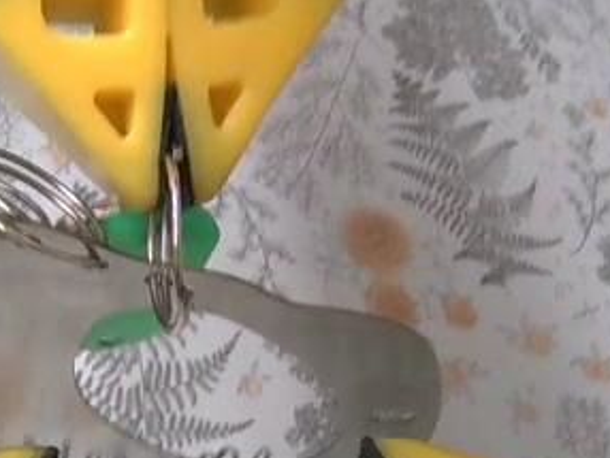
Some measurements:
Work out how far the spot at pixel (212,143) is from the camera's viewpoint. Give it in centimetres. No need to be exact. ~10 centimetres
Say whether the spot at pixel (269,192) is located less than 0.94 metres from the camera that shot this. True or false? True
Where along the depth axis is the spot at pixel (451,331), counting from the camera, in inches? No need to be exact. ~17 inches
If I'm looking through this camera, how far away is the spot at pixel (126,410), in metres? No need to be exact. ~0.36 metres
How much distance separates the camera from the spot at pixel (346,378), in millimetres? ~406 millimetres
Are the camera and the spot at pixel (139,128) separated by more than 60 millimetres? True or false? True
